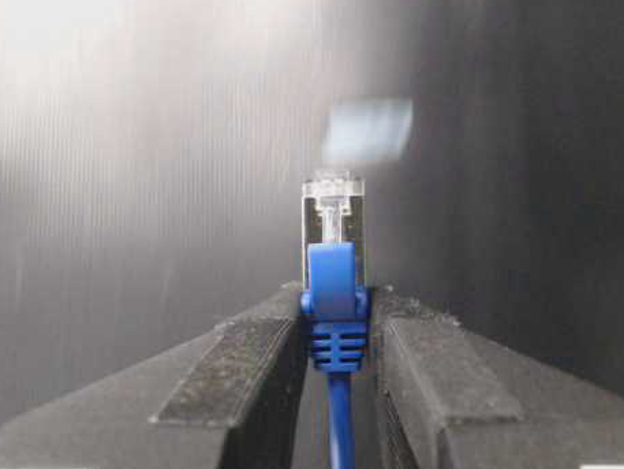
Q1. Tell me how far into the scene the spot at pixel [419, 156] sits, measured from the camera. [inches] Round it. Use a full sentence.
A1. The range from the camera to the spot at pixel [419, 156] is 7 inches.

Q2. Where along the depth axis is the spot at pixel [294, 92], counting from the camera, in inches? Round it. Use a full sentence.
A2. Seen from the camera, the spot at pixel [294, 92] lies at a depth of 7 inches.

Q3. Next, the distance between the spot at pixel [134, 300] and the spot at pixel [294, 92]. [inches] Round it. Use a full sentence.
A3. The vector from the spot at pixel [134, 300] to the spot at pixel [294, 92] has a length of 2 inches.

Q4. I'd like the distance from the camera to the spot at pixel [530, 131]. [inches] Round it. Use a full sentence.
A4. The picture puts the spot at pixel [530, 131] at a depth of 6 inches.

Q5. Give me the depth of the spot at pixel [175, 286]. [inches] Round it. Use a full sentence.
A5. The picture puts the spot at pixel [175, 286] at a depth of 7 inches.

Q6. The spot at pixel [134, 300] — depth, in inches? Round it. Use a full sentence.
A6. The range from the camera to the spot at pixel [134, 300] is 7 inches.

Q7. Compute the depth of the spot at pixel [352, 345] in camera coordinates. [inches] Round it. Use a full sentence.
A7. The spot at pixel [352, 345] is at a depth of 6 inches.

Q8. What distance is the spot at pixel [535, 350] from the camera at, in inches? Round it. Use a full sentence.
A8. The depth of the spot at pixel [535, 350] is 6 inches.

